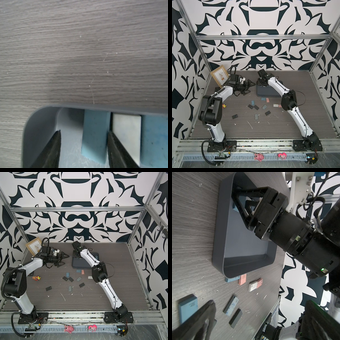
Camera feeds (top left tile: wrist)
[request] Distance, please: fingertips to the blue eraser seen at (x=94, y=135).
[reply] Roughly 0.7 cm.
